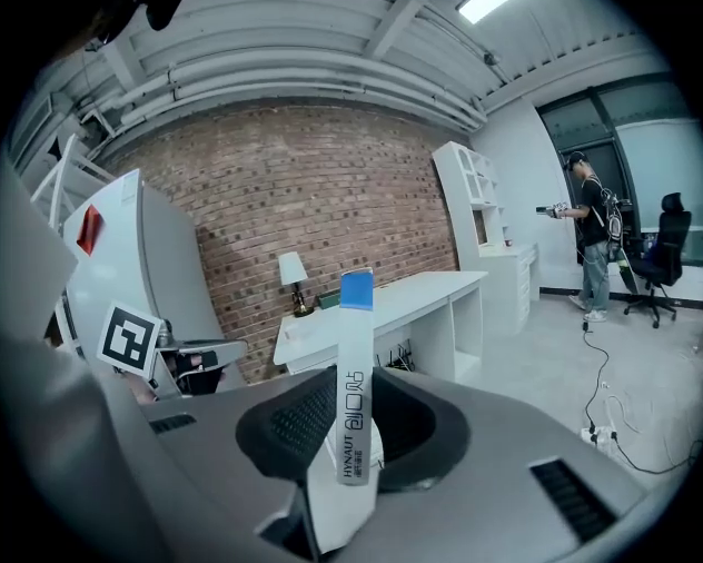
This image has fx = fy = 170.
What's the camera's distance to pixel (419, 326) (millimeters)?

1173 millimeters.

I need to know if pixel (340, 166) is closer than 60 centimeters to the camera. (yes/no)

No.

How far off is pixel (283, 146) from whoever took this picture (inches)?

41.4 inches.

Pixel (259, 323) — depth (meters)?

1.047 meters.

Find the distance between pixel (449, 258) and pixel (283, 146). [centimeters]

195.0 centimeters.

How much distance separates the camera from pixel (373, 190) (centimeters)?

134.5 centimeters.

